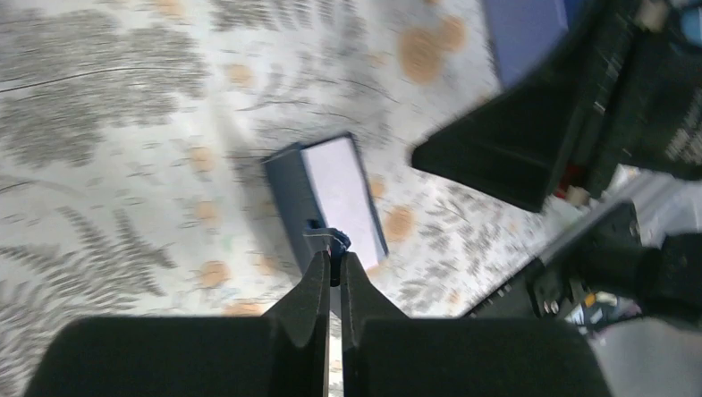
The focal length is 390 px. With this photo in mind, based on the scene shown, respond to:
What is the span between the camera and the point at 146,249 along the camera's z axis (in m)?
0.24

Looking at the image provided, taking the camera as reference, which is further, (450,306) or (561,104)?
(450,306)

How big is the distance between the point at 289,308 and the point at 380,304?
0.02m

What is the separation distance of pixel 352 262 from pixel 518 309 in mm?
341

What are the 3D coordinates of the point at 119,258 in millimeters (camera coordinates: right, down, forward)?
(-141, 37, 230)

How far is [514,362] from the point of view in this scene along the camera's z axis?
0.103ft

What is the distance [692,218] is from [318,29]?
0.63 m

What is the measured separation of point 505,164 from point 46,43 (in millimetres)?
256

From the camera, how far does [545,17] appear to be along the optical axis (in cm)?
30.7

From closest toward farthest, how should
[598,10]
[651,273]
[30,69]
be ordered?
[598,10]
[30,69]
[651,273]

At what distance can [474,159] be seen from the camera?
0.689ft

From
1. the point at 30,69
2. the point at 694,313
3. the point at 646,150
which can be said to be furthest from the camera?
the point at 694,313

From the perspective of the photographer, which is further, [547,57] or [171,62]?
[171,62]

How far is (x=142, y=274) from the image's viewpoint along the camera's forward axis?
0.24 meters

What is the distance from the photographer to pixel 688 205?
568 mm

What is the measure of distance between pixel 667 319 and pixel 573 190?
0.874ft

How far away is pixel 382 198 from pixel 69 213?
0.21 meters

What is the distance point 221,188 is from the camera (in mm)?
256

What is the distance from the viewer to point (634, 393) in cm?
53.0

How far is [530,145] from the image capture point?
19.3 centimetres

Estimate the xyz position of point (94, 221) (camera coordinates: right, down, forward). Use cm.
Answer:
(-15.2, 1.4, 22.3)

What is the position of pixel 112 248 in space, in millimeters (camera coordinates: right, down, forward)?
(-144, 30, 228)

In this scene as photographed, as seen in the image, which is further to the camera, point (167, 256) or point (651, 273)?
point (651, 273)
